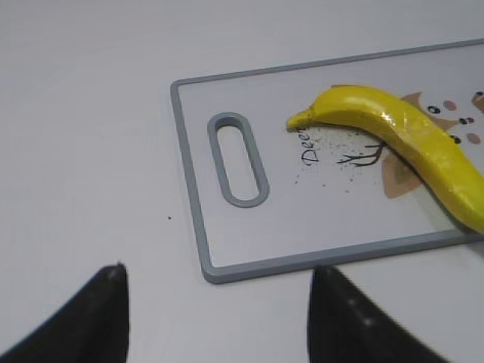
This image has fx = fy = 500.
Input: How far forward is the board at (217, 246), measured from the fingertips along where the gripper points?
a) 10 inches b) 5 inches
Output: a
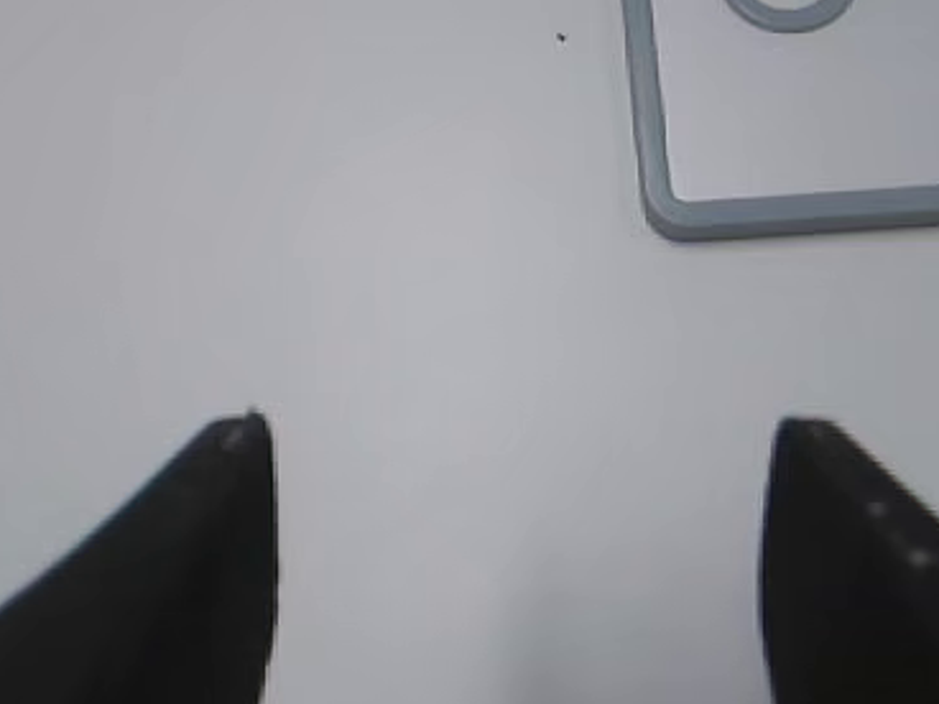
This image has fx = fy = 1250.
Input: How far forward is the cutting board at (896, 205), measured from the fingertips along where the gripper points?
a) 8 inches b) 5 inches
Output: a
